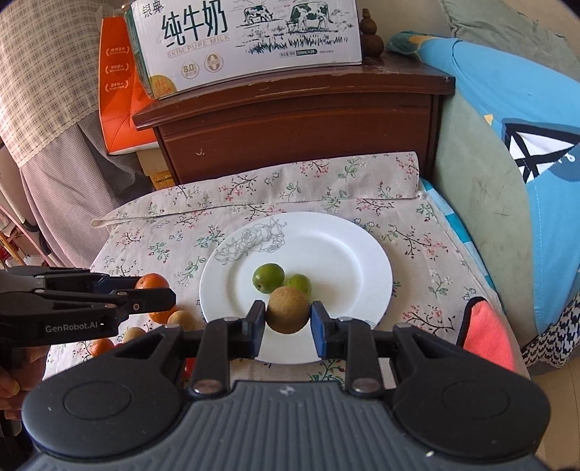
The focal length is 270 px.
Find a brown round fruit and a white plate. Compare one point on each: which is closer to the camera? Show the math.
Brown round fruit: pixel (289, 308), depth ~ 13.6 cm
White plate: pixel (347, 267), depth ~ 29.2 cm
Compare the depths: 13.6 < 29.2
Closer: brown round fruit
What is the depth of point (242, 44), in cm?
31.9
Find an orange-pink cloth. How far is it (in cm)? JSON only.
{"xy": [488, 337], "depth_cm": 17.8}
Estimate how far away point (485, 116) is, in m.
0.223
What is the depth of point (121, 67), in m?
0.410
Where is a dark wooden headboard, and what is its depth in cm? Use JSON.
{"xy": [381, 105], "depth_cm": 33.5}
